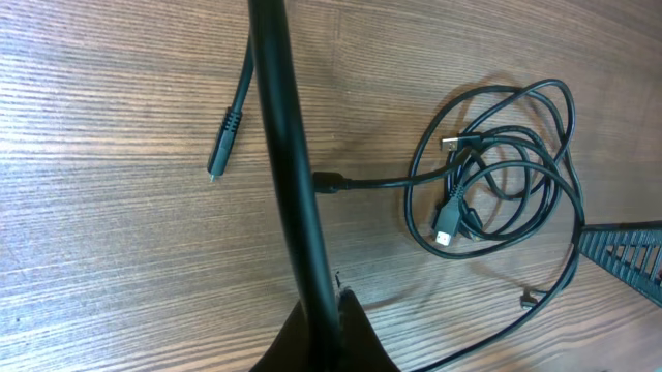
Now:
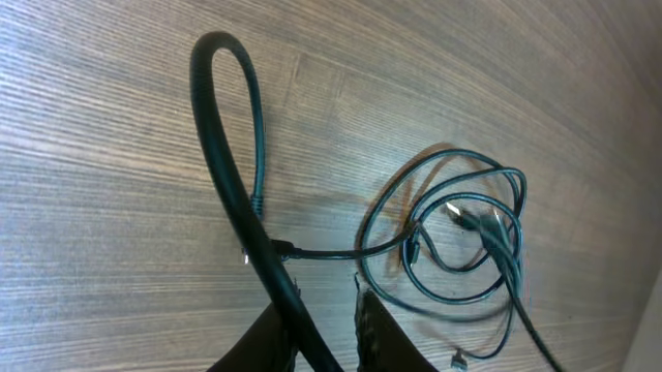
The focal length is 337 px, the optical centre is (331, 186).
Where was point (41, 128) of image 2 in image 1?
[46, 130]
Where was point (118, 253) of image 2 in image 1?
[150, 240]
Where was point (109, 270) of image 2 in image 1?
[145, 257]
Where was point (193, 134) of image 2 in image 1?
[194, 108]
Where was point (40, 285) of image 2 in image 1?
[87, 281]
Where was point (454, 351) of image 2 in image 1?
[518, 289]
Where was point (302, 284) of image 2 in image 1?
[341, 243]
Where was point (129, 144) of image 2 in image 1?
[133, 130]
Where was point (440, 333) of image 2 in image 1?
[498, 272]
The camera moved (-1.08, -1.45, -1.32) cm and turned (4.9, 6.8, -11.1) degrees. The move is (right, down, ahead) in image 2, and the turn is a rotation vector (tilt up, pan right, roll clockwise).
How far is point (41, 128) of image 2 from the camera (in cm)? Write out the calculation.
In image 1: (46, 130)
Lens distortion: small
Corrected for the turn = (46, 130) rotated by (-4.9, -6.8, 11.1) degrees = (-8, 92)
Parallax in x = -8 - 41 = -49 px
Pixels from centre = -8 - 331 = -339 px
Depth = (focal length · move right - pixels from centre · move ahead) / parallax = (337 · (-1.08) - (-339) · (-1.32)) / (-49) = (-363.96 - 447.48) / (-49) = -811.44 / (-49) = 16.6 cm
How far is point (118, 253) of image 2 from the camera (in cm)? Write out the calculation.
In image 1: (150, 240)
Lens distortion: small
Corrected for the turn = (150, 240) rotated by (-4.9, -6.8, 11.1) degrees = (81, 232)
Parallax in x = 81 - 118 = -37 px
Pixels from centre = 81 - 331 = -250 px
Depth = (focal length · move right - pixels from centre · move ahead) / parallax = (337 · (-1.08) - (-250) · (-1.32)) / (-37) = (-363.96 - 330) / (-37) = -693.96 / (-37) = 18.8 cm
